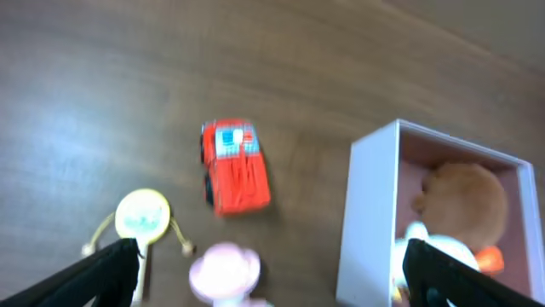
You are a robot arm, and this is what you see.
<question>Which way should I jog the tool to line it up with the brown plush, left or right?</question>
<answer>right</answer>
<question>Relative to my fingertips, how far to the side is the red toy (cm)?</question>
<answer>3.7 left</answer>
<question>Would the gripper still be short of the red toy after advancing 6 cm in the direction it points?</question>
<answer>Yes</answer>
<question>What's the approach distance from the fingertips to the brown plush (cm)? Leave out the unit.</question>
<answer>18.1</answer>
